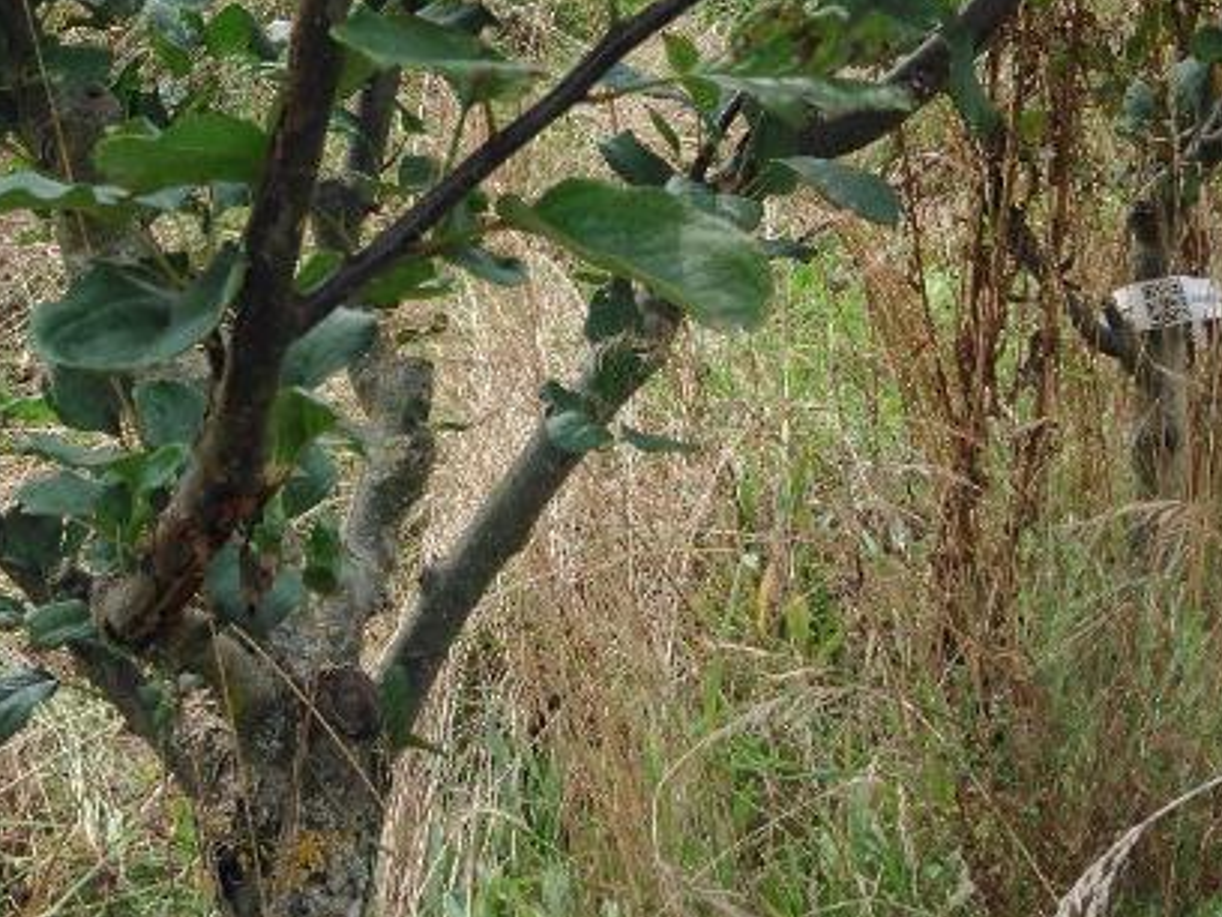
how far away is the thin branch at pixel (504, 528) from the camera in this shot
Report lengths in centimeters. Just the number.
125.8
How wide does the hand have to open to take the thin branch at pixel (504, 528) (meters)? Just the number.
0.026
